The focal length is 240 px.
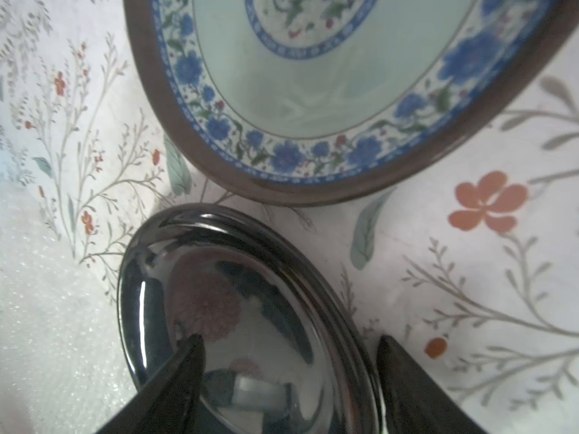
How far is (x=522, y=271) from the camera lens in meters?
0.07

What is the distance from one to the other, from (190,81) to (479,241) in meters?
0.13

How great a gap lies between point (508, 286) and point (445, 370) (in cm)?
3.7

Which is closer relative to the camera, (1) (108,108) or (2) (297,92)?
(2) (297,92)

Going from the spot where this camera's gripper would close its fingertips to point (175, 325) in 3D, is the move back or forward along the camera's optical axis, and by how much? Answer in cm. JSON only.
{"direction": "forward", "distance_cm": 4.4}

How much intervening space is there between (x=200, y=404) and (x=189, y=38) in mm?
166

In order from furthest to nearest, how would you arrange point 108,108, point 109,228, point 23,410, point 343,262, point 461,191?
point 23,410
point 109,228
point 108,108
point 343,262
point 461,191

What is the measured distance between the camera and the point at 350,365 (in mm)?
91

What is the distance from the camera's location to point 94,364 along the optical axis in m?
0.22

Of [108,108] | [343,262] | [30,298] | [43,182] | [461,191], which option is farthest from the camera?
[30,298]

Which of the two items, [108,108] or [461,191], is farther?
[108,108]

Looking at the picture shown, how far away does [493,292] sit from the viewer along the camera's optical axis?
80mm

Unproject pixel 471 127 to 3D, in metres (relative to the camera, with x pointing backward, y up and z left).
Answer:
(-0.061, 0.021, -0.046)

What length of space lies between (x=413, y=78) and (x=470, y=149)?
1.08 inches

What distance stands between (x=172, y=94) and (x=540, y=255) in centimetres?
14.5

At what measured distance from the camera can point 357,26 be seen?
0.08 metres

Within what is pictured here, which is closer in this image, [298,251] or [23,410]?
[298,251]

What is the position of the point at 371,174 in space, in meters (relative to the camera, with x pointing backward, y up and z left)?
(-0.074, 0.012, -0.025)

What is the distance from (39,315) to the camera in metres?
0.26

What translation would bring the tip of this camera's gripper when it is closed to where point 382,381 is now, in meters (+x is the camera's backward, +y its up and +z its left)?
(0.000, -0.011, -0.035)

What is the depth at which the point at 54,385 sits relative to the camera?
0.28 metres

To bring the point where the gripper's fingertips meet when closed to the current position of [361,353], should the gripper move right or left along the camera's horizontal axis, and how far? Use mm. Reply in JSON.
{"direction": "right", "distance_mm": 26}

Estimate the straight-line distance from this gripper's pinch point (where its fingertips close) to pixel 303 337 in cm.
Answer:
0.8

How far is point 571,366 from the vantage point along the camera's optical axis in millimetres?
74

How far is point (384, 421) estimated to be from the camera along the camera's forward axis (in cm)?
9.6

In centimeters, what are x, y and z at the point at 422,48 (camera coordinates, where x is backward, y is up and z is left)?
(-7.1, 4.7, -3.9)
